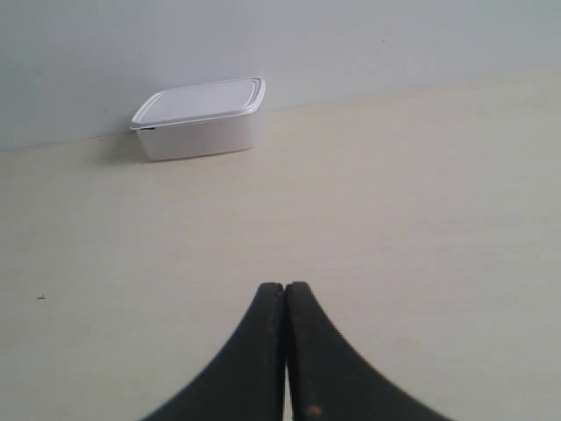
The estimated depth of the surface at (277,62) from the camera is 67.0cm.
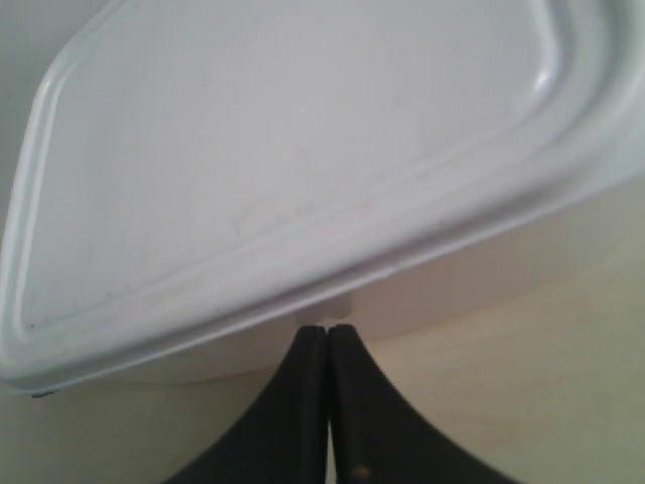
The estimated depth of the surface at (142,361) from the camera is 11.9cm.
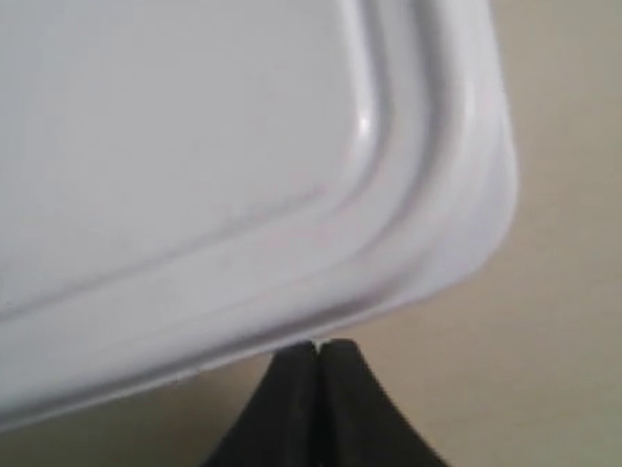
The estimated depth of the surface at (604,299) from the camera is 13.3cm.
